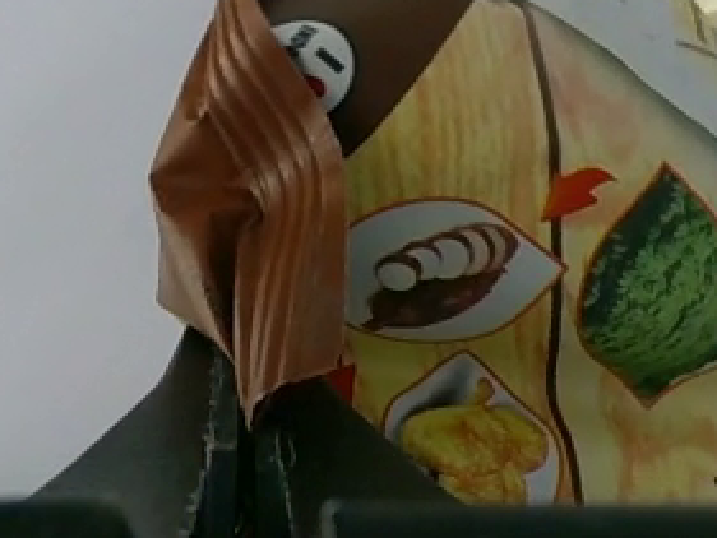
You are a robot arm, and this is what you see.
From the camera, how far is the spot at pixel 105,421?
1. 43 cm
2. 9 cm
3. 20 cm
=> 2
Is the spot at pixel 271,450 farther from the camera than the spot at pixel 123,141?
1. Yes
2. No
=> 2
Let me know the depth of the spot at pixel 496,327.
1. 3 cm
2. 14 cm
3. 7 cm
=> 2
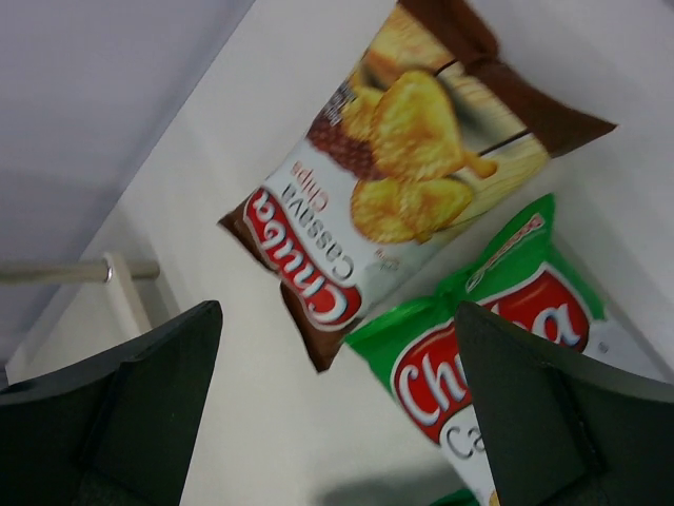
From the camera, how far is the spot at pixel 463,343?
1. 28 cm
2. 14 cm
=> 2
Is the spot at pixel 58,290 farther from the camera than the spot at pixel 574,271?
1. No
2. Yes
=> 2
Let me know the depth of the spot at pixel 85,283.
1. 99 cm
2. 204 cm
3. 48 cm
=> 3
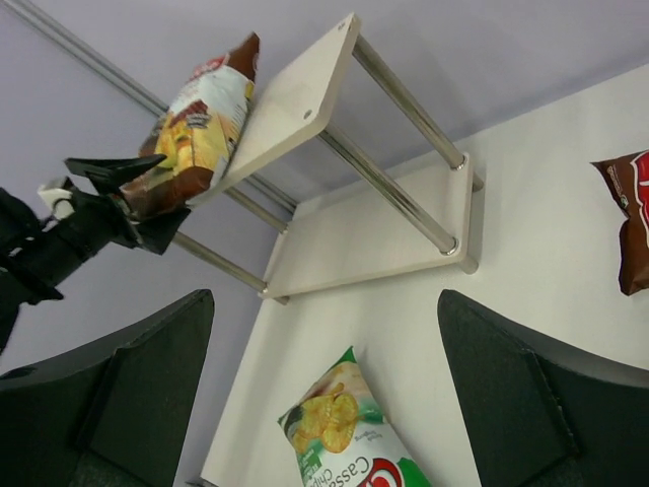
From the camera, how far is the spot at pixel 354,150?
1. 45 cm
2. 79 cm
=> 1
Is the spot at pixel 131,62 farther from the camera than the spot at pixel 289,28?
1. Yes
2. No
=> 1
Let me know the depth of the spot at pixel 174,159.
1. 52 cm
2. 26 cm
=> 1
